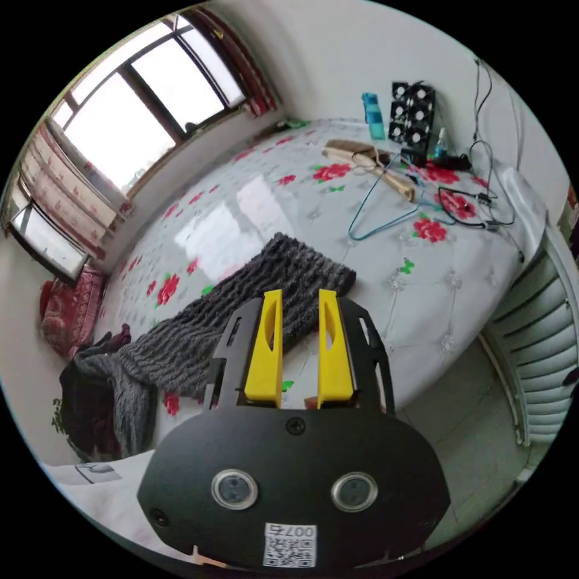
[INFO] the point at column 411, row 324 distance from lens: 26.7 centimetres.
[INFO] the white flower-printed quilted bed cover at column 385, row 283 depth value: 32.0 centimetres.
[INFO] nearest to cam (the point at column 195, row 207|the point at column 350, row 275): The point at column 350, row 275.
